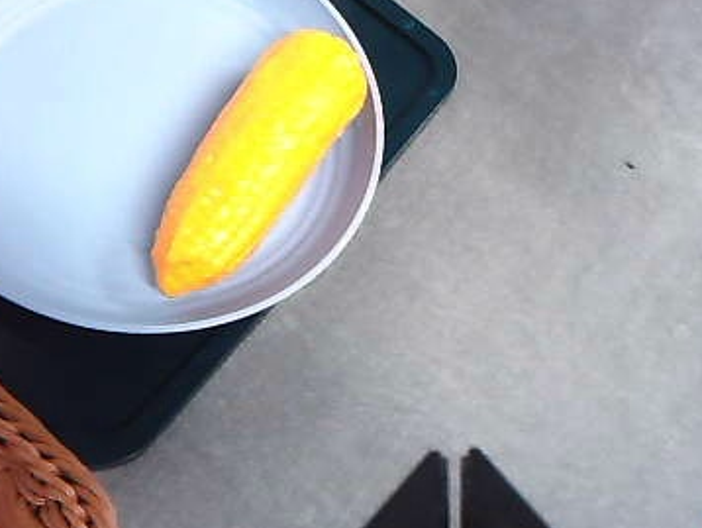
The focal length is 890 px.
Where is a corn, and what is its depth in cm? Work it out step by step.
Location: (255, 159)
Endpoints: (160, 289), (344, 39)
Apparent span = sqrt((344 - 160)^2 + (289 - 39)^2) = 310 px
Real span ≈ 14.0 cm
Depth = focal length * real span / apparent span = 890 * 14.0 / 310 = 40.2 cm
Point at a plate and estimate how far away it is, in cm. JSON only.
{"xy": [30, 83], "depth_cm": 40.0}
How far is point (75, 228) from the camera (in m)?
0.382
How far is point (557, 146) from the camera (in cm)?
47.6
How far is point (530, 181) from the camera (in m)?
0.463
